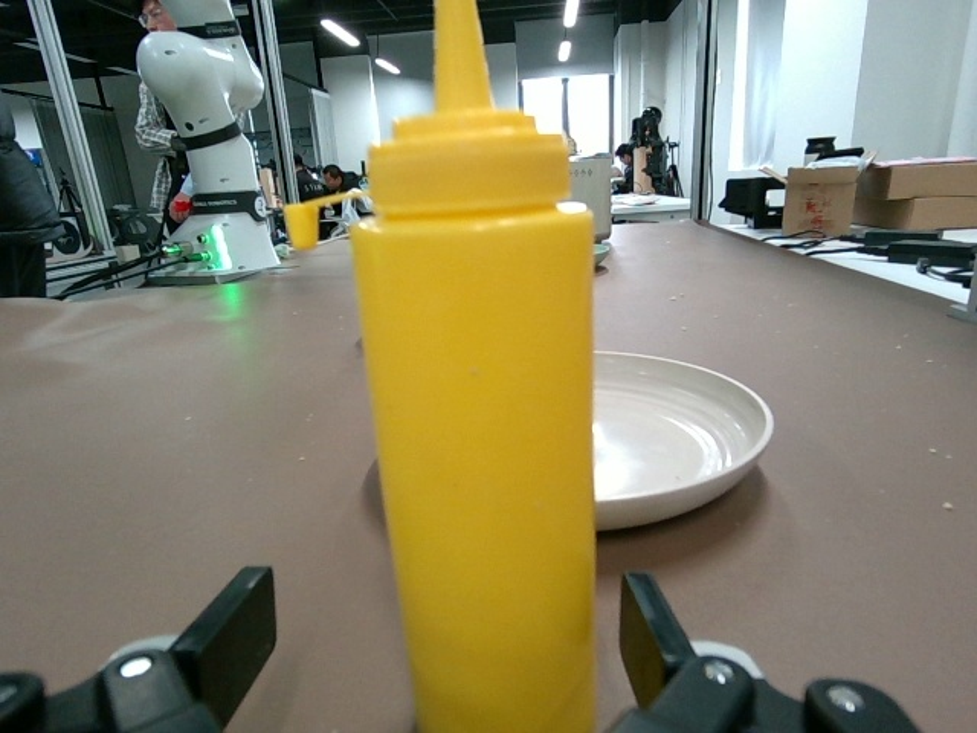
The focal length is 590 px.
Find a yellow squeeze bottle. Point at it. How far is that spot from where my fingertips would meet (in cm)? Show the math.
Where the fingertips would meet: pixel (453, 584), depth ≈ 16.4 cm
Yellow squeeze bottle: pixel (473, 263), depth ≈ 9.5 cm
Forward = object depth − fingertip depth = 9.5 − 16.4 = -6.9 cm
Right of the fingertips ≈ 0.8 cm
Down from the fingertips ≈ -7.7 cm
Total distance = √(forward² + right² + down²) = √((-6.9)² + 0.8² + (-7.7)²) = 10.4 cm
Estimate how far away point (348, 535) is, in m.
0.254
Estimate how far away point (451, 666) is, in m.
0.126
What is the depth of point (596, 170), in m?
1.187
